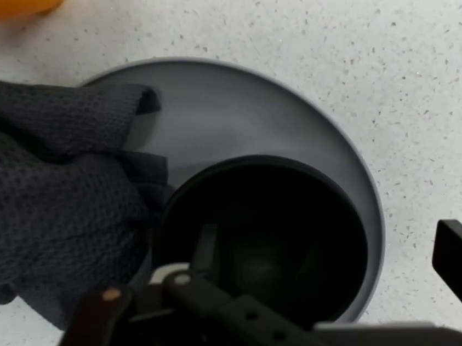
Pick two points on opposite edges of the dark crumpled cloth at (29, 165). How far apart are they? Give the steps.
Actual size ~ 12.8 cm
Edges: (18, 296), (37, 84)
Size in the image = sqrt((37 - 18)**2 + (296 - 84)**2) = 213 px
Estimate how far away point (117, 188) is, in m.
0.232
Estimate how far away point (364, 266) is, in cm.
23.3
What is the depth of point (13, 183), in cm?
19.7
